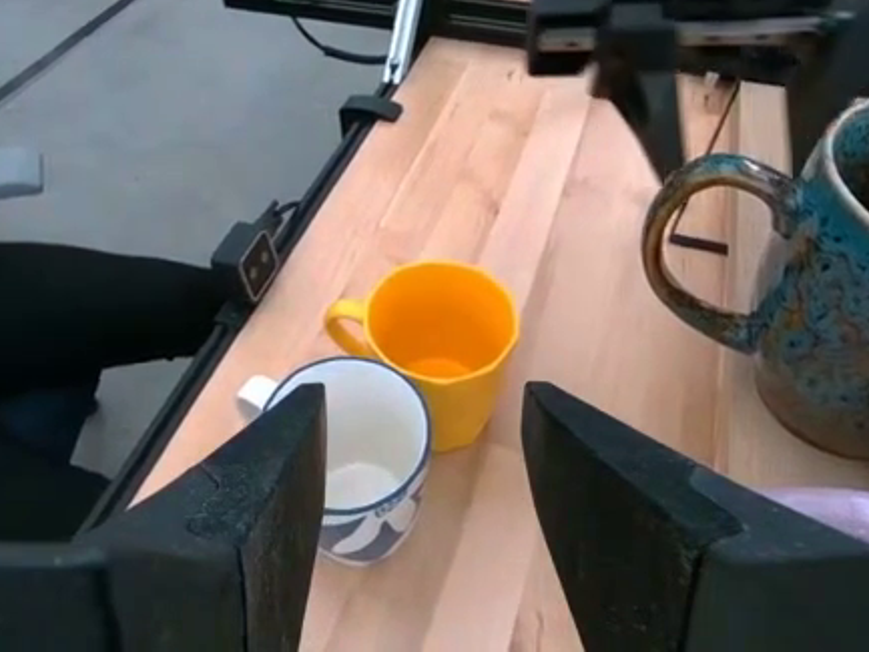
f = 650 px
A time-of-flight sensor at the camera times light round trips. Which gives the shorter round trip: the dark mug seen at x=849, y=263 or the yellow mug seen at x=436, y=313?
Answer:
the dark mug
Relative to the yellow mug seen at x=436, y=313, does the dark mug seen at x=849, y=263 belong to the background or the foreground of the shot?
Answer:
the foreground
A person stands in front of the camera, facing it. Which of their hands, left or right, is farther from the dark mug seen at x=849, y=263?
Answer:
right
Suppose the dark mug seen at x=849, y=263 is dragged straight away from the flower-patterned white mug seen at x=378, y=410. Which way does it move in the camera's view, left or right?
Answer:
right
